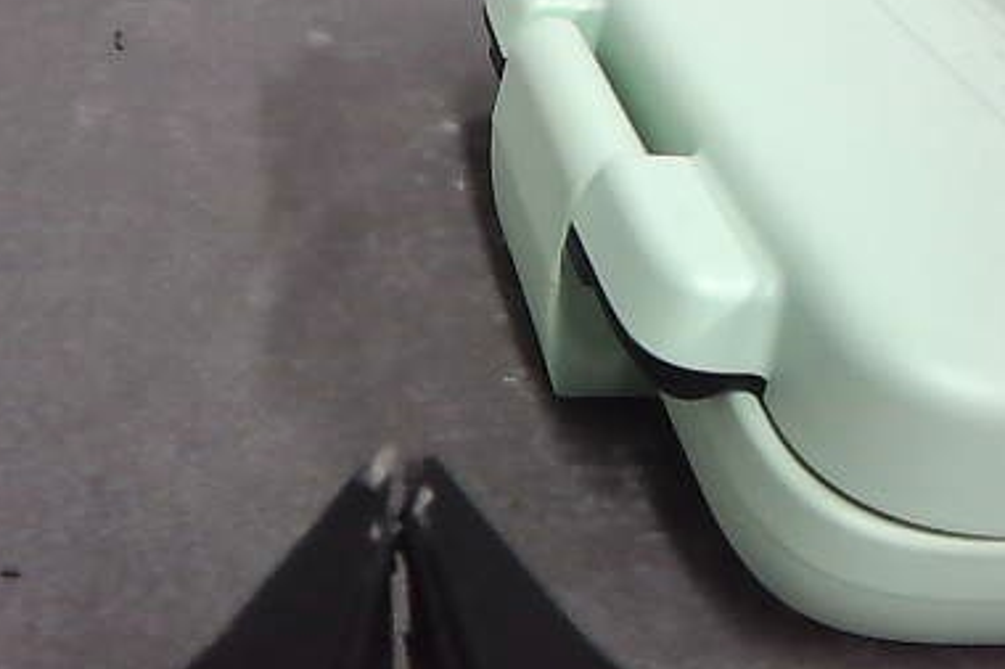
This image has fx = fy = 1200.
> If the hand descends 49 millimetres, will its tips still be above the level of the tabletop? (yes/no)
Yes
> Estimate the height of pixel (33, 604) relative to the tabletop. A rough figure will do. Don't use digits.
Zero millimetres
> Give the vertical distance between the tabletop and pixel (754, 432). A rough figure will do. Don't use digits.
Fifty-three millimetres
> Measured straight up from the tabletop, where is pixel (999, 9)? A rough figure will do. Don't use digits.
Eighty-seven millimetres
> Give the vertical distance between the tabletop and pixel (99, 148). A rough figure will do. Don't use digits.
Zero millimetres
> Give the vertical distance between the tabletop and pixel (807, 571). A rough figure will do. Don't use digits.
Thirty-four millimetres
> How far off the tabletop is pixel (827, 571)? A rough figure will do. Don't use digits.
Thirty-seven millimetres
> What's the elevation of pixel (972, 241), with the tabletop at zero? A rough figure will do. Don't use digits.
Eighty-seven millimetres
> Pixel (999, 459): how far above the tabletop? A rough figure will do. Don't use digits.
Seventy-three millimetres
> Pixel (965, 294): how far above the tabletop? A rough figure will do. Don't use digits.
Eighty-seven millimetres
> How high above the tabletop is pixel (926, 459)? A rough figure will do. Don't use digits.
Sixty-nine millimetres
